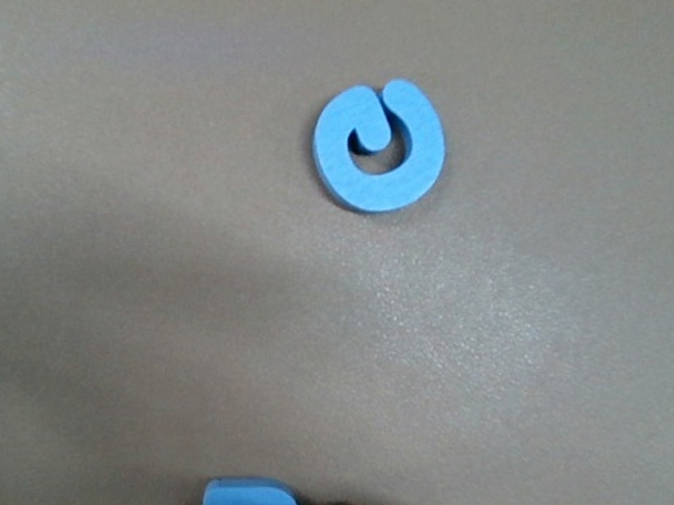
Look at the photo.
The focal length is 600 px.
What's the actual width across the blue curled letter seen at x=351, y=123 in centimeters?
3.2 cm.

Give me the range from the camera to the blue curled letter seen at x=351, y=123. [centimeters]
14.5 cm.

